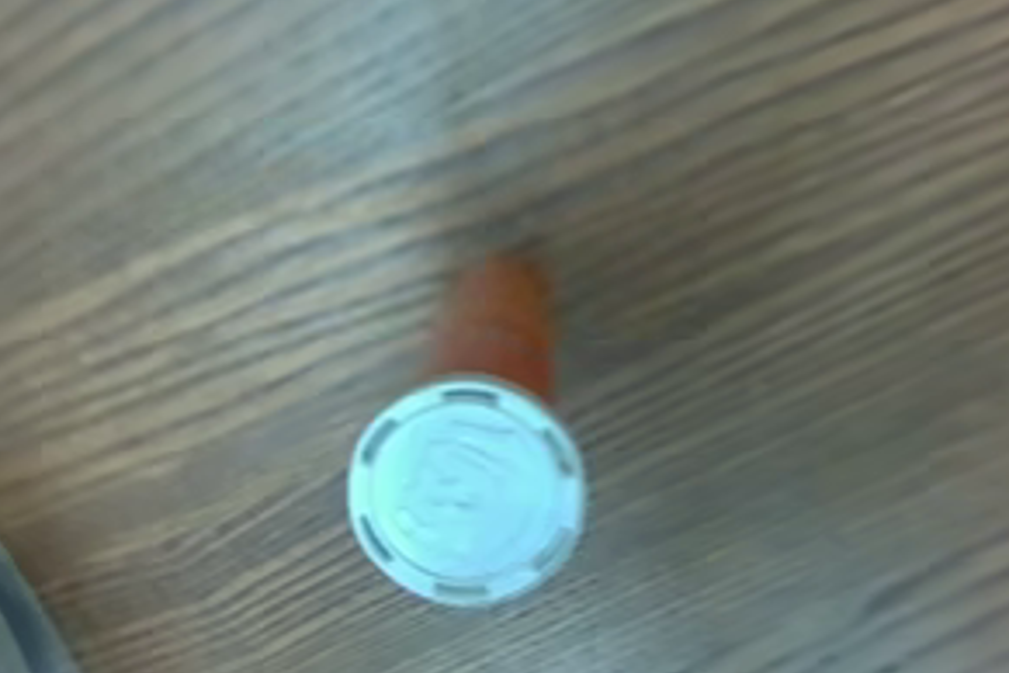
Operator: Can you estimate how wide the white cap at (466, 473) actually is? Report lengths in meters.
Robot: 0.035 m
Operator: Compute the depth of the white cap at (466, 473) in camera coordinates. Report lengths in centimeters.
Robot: 16.4 cm
